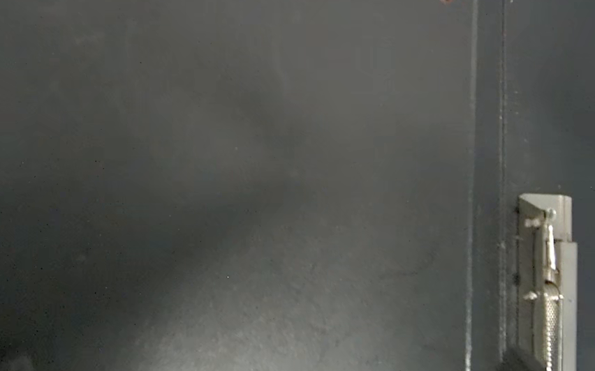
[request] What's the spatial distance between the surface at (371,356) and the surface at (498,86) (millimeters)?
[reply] It comes to 104 millimeters.
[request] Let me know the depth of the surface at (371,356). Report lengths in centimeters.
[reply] Roughly 15.6 centimeters from the viewpoint.
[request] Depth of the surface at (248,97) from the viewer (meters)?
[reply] It's about 0.128 meters away.
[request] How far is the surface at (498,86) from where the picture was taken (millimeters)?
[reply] It's 182 millimeters away.
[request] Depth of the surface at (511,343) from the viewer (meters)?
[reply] 0.190 meters or so.
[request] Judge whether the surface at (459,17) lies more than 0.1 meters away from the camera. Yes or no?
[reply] Yes
